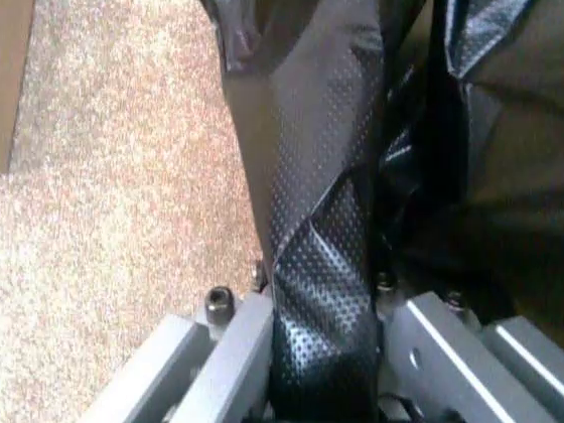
Measured from the camera, the surface at <146, 390> is 7 cm away.
Measured from the camera, the surface at <217, 239> is 31 cm away.
Measured from the camera, the surface at <126, 63> is 31 cm away.
Measured from the camera, the surface at <198, 288> is 31 cm away.
